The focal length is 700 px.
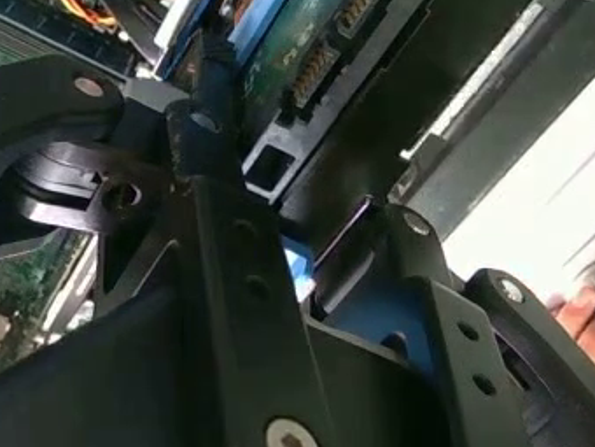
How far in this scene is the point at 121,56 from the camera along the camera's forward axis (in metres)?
0.32

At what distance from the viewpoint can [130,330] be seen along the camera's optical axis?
0.249ft

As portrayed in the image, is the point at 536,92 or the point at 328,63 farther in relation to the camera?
the point at 536,92

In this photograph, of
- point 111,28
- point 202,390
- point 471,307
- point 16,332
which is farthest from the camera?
point 16,332

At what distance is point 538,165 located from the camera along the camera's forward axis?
1.365ft

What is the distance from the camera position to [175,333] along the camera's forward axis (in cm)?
7.9

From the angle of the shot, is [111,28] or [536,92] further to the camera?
[111,28]

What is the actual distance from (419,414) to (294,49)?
7.1 centimetres

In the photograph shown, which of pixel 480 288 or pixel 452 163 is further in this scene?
pixel 452 163

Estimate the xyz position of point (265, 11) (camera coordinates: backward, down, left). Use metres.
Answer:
(-0.148, -0.046, 0.007)

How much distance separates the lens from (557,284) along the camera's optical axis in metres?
0.47

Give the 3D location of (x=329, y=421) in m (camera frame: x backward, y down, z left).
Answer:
(-0.071, 0.019, -0.003)

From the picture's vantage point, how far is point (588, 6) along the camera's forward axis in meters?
0.17

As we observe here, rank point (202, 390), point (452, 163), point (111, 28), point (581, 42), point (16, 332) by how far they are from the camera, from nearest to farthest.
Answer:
point (202, 390)
point (581, 42)
point (452, 163)
point (111, 28)
point (16, 332)

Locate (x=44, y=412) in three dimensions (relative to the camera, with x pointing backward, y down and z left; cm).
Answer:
(-6.3, 1.7, 2.3)

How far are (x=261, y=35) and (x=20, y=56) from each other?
0.766ft

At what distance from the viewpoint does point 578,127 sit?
15.80 inches

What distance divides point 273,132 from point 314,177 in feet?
0.04

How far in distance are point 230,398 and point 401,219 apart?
0.07 m

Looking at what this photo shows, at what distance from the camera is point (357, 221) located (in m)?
0.13

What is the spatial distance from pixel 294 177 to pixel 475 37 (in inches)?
1.63

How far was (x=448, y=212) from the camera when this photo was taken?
0.21 metres

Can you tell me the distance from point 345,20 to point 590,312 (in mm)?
383
